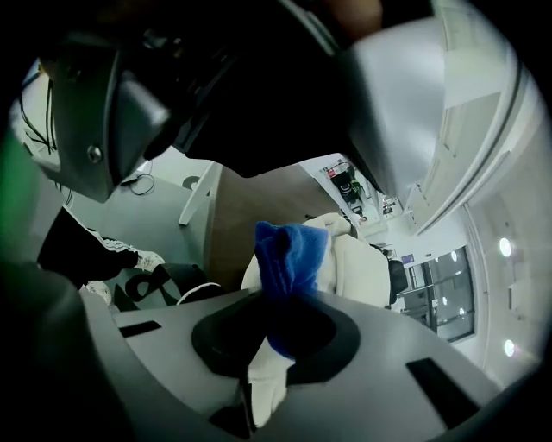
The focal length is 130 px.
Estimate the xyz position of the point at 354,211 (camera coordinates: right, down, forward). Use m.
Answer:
(1.090, -0.150, 1.722)

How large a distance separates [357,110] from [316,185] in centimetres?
54.6

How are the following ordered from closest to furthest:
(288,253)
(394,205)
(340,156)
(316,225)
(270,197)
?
(288,253) < (316,225) < (270,197) < (340,156) < (394,205)

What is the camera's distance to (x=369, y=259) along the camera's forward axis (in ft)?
0.620

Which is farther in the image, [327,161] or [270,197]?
[327,161]

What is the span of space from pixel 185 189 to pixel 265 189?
34.25 inches

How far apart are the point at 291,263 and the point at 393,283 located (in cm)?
158.1

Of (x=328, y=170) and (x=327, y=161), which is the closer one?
(x=327, y=161)

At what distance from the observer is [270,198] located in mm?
286

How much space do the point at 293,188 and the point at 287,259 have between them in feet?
1.151

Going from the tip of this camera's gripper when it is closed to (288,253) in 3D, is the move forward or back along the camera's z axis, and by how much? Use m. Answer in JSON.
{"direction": "back", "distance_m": 0.038}

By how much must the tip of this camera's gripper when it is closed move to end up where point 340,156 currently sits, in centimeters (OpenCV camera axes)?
(34.4, -41.2, 53.3)

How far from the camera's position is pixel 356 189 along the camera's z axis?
4.352ft

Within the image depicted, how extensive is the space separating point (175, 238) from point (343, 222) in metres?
0.888

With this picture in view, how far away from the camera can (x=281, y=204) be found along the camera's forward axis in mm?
315

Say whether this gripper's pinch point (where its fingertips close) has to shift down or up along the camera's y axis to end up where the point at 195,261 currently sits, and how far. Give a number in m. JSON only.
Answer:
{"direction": "down", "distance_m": 0.194}

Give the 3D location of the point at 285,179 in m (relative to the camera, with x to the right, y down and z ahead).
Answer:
(0.020, -0.127, 0.378)

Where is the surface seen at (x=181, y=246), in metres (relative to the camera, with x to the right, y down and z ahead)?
(-0.602, 0.154, 0.684)

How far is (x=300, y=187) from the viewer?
0.439 meters

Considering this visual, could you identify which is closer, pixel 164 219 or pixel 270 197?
pixel 270 197

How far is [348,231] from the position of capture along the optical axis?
19.1 cm

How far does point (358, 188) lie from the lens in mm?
1336

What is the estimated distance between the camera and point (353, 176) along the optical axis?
121.7 centimetres

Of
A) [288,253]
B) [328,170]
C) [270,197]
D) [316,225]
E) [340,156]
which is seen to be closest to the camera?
[288,253]

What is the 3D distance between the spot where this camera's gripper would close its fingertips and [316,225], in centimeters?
8.4

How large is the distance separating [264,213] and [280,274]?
192mm

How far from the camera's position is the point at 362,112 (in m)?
0.067
